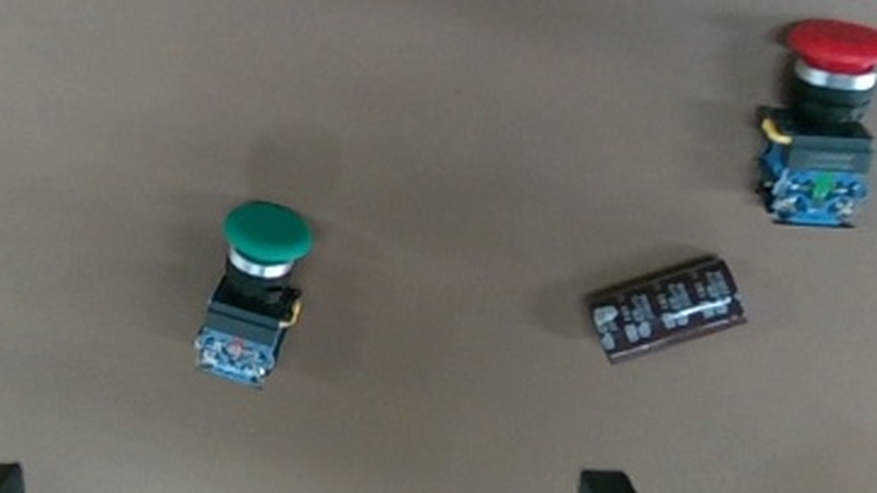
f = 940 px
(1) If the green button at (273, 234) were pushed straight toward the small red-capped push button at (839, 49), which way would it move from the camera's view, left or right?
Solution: right
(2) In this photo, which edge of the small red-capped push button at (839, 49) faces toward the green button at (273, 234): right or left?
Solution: left
